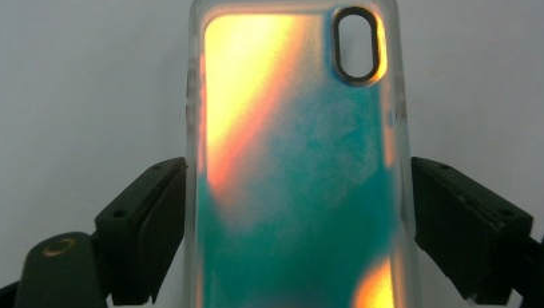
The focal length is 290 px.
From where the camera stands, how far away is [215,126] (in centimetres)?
8.6

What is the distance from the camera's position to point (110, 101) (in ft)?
0.43

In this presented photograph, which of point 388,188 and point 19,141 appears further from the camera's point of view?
point 19,141

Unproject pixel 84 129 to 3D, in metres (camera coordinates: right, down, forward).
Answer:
(-0.084, -0.011, 0.129)

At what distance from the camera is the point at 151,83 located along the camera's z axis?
13.4cm

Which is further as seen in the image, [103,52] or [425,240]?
[103,52]

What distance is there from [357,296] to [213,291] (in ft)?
0.13

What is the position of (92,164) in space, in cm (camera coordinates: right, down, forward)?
(-7.8, 0.4, 12.5)

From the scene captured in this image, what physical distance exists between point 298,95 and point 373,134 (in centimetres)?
2.5

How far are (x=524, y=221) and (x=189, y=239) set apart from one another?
0.08 meters

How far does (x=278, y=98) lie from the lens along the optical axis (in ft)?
0.29

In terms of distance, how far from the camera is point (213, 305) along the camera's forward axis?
0.257ft

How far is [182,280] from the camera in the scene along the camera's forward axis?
0.307 ft

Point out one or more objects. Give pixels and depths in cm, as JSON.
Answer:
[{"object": "case", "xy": [296, 170], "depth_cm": 8.4}]

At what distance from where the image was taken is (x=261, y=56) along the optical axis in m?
0.09

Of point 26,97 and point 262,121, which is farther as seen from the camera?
point 26,97

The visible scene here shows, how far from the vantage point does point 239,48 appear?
0.292 ft
